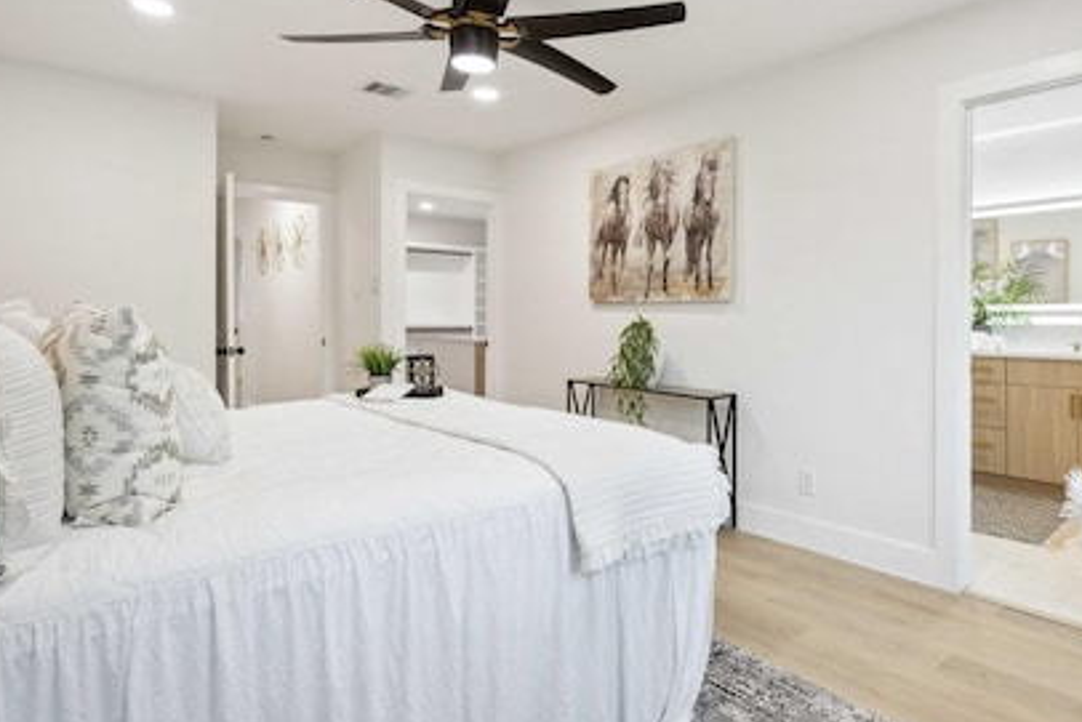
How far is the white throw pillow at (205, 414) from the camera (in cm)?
167.7
